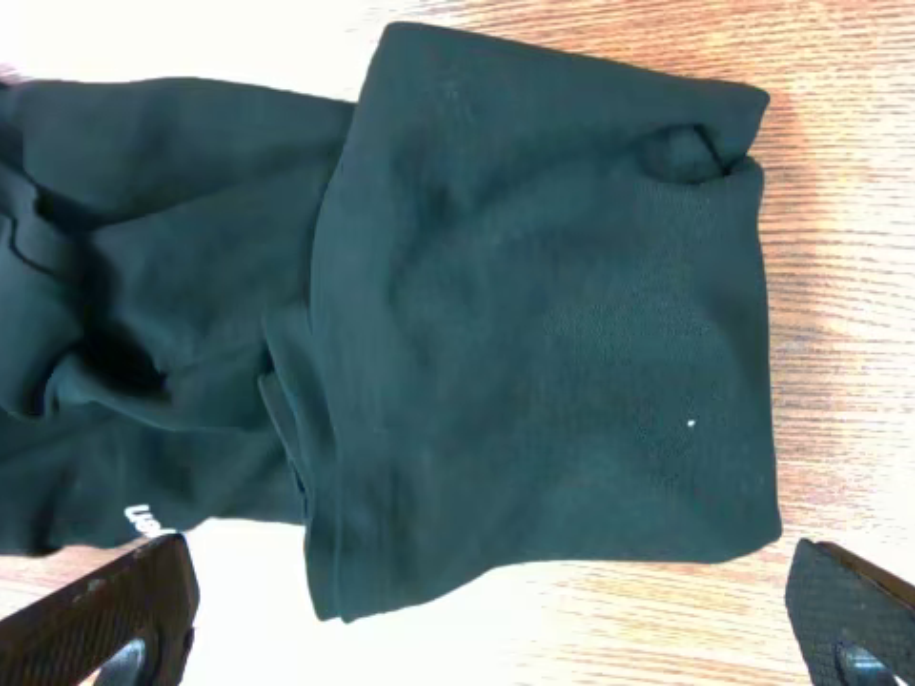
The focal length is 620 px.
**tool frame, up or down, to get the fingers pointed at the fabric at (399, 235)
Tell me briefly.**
Move up.

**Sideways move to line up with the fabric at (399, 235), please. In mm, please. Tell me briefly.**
33 mm to the left, roughly.

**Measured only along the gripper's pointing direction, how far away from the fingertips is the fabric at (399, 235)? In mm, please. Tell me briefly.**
The fabric at (399, 235): 117 mm.

